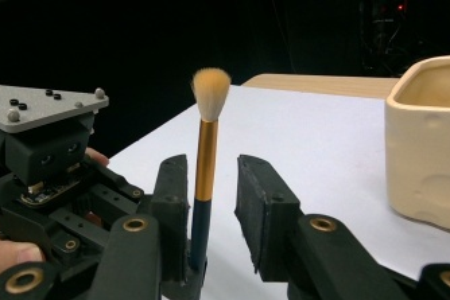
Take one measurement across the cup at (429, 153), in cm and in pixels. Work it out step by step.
Actual span ≈ 12.9 cm
Edges: (429, 59), (429, 223)
Span in pixels = 223 − 59 = 164 px
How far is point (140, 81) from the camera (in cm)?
129.1
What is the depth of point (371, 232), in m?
0.249
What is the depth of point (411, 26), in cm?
161.2
